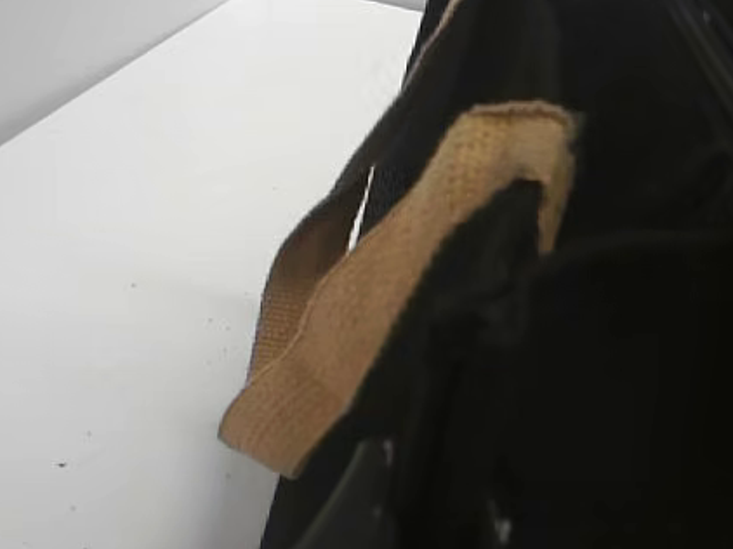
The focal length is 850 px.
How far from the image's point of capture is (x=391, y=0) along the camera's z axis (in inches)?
30.35

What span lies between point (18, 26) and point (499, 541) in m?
0.469

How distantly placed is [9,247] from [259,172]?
141mm

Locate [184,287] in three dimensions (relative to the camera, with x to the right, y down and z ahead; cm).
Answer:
(-8.2, 0.6, 39.1)

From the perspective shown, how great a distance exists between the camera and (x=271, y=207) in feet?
1.500

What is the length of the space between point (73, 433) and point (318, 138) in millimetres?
269

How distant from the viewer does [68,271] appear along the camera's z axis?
38.7 cm

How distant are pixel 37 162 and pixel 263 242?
12.9 cm

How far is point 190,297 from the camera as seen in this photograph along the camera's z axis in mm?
386

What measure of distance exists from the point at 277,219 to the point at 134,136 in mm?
108

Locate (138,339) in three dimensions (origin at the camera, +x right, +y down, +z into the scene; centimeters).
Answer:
(-9.4, 2.7, 35.9)

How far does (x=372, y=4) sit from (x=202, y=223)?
385mm

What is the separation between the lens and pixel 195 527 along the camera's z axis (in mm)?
290

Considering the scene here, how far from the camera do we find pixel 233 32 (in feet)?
2.108

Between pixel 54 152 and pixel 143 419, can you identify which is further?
pixel 54 152

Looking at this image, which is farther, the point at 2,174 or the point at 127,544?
the point at 2,174

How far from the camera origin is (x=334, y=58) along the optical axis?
2.090 feet

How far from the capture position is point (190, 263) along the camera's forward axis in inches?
16.02

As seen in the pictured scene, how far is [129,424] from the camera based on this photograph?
321 mm

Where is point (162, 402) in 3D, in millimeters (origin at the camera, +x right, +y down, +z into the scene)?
(-78, 49, 333)
